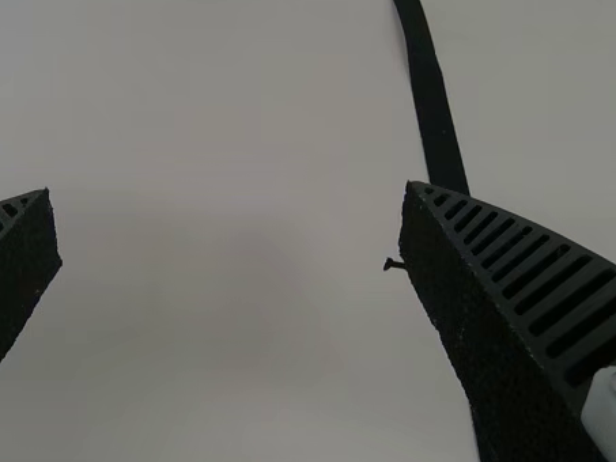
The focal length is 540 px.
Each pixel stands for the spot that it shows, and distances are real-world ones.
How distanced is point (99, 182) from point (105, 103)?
0.075 m

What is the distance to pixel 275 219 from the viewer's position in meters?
0.328

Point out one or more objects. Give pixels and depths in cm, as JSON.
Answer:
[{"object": "black strip", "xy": [427, 83], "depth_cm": 40.6}]

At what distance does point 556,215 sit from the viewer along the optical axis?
0.346 m

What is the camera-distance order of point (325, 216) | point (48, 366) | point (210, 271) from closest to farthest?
point (48, 366) → point (210, 271) → point (325, 216)

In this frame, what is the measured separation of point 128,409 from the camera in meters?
0.259

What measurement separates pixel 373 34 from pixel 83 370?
33.4cm

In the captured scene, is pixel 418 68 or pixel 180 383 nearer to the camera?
pixel 180 383

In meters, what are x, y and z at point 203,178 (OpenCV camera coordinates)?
(-0.068, -0.034, 0.342)

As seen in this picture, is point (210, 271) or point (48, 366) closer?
point (48, 366)

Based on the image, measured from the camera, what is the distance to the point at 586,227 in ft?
1.121

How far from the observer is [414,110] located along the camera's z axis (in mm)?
390

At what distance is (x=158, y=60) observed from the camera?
404mm

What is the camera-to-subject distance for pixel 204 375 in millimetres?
271

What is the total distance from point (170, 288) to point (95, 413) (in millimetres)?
75

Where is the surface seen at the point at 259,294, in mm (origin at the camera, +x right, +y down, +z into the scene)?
(-28, 35, 299)

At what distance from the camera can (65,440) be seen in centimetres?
24.8

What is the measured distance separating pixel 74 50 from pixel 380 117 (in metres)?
0.247
